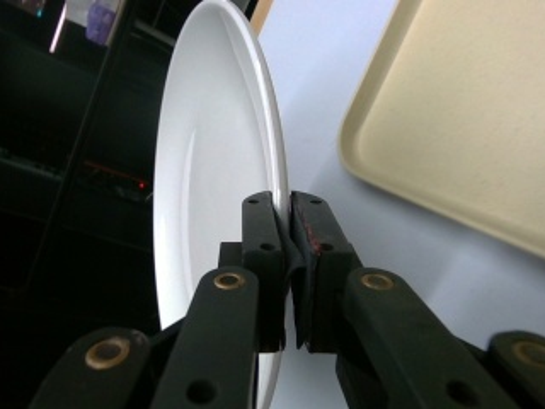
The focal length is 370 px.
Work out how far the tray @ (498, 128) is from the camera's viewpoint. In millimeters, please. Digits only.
182
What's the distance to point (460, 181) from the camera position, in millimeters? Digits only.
190
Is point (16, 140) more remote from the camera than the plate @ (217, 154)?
yes
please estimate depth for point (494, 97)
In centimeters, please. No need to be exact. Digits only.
19
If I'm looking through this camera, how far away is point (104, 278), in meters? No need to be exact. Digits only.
1.27
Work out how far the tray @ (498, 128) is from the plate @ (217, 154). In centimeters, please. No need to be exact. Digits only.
14
